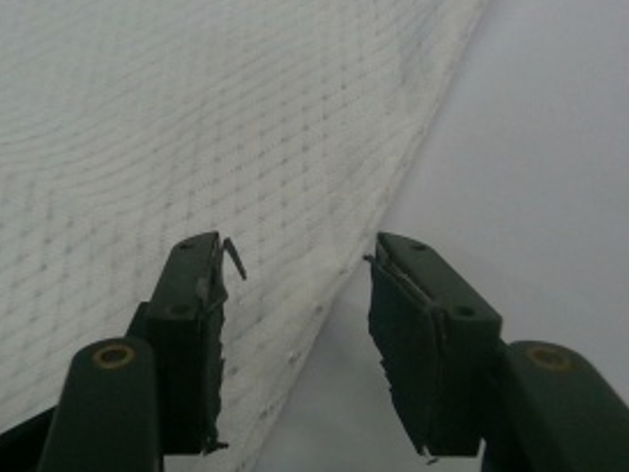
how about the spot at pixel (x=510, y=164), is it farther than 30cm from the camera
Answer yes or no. No.
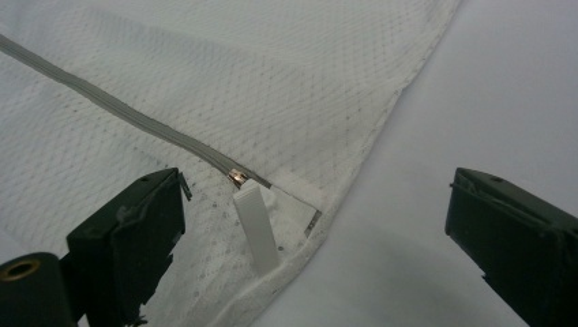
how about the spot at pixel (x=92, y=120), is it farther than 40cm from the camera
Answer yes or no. No.
